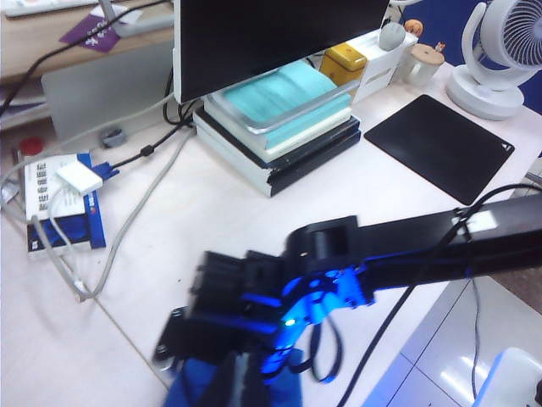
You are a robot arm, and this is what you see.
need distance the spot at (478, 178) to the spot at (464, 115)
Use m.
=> approx. 0.268 m
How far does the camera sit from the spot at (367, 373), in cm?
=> approx. 52.5 cm
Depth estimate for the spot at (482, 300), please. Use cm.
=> approx. 171.9 cm
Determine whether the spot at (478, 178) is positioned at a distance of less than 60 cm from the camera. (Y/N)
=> N
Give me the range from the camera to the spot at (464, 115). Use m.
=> approx. 1.048 m
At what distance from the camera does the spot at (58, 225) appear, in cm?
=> approx. 55.5 cm
